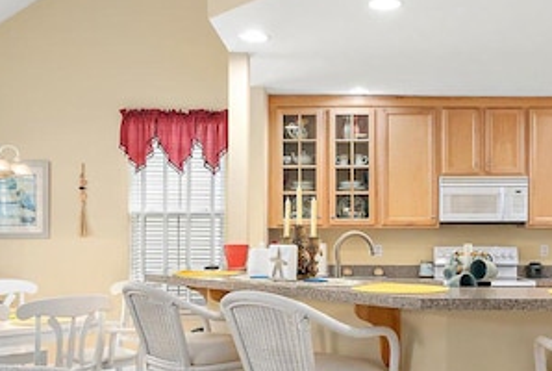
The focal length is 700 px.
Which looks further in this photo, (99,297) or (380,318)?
(99,297)

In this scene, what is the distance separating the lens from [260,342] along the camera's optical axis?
2.34 m

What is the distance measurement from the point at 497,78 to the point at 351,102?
1224mm

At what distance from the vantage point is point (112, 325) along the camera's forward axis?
4.94 meters

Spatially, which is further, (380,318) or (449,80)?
(449,80)

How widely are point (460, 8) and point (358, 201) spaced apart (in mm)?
2511

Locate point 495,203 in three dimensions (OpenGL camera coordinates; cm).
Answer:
(177, -14, -556)

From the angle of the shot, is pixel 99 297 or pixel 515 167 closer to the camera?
pixel 99 297

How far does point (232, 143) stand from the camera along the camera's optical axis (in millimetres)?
4284

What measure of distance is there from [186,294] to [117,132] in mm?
1542

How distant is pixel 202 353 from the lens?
2.81 meters

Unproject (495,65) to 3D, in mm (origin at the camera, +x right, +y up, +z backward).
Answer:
(1454, 787, -4605)

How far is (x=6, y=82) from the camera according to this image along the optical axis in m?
6.40

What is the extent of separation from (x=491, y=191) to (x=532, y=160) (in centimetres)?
43

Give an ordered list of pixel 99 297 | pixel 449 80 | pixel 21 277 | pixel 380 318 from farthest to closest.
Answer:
pixel 21 277
pixel 449 80
pixel 99 297
pixel 380 318

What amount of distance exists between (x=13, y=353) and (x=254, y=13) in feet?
7.41

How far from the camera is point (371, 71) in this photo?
4852 millimetres

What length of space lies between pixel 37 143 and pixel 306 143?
2395 millimetres

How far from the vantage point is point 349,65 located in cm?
470

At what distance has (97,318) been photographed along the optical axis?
446 cm

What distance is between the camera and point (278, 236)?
236 inches

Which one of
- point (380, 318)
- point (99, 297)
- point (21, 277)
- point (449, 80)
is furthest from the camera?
point (21, 277)

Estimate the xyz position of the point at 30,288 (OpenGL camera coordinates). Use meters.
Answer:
(-1.80, -0.76, -5.28)
